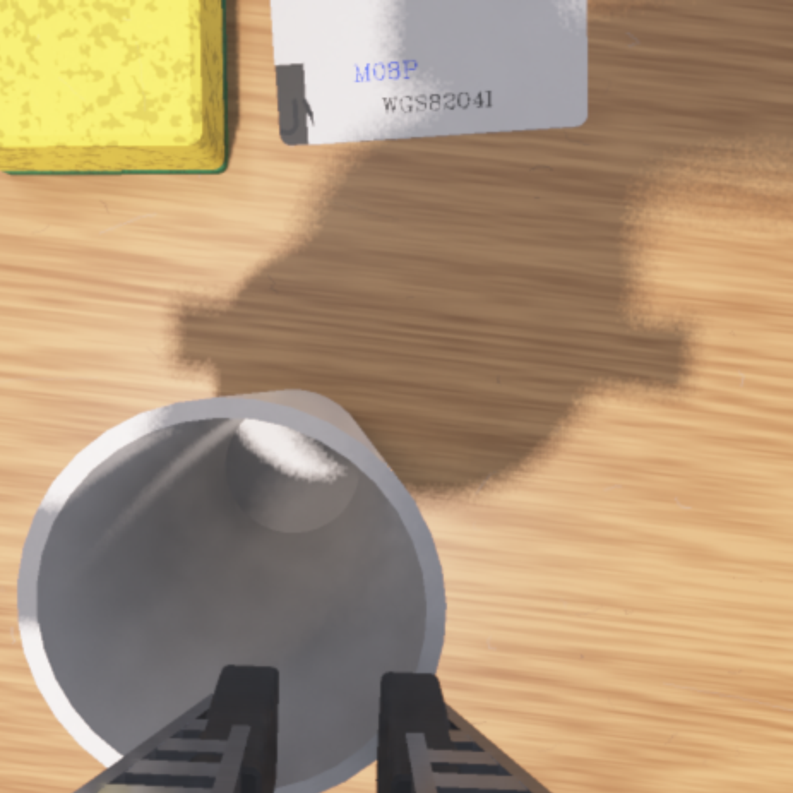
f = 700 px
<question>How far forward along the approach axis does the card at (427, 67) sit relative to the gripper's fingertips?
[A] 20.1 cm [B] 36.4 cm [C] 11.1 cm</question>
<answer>C</answer>
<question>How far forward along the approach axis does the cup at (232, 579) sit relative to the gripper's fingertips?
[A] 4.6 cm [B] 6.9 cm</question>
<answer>B</answer>
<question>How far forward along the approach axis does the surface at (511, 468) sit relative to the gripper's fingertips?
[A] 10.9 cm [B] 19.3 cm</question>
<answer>A</answer>
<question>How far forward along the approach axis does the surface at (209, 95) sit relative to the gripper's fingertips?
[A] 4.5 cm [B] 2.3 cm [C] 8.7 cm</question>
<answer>C</answer>
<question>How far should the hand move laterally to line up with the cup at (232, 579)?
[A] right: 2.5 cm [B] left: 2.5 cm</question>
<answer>B</answer>
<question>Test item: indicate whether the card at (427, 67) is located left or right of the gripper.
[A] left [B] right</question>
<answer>B</answer>
